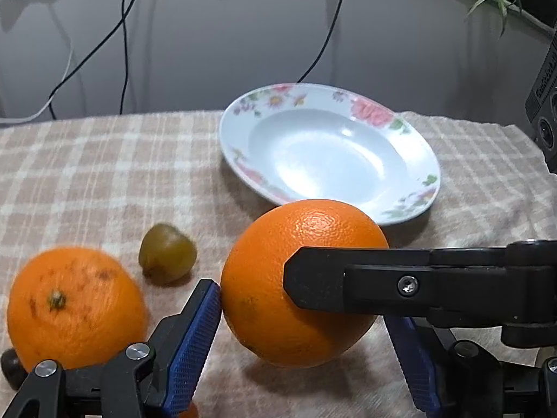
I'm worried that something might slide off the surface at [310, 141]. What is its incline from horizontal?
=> about 9°
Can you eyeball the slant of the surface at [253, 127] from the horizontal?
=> about 32°
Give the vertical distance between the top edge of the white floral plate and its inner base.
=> about 2.6 cm
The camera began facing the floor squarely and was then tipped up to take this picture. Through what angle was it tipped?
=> about 45°
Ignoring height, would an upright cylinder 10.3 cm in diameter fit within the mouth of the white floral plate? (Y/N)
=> Y
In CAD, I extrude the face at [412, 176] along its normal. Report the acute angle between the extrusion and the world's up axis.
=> about 34°
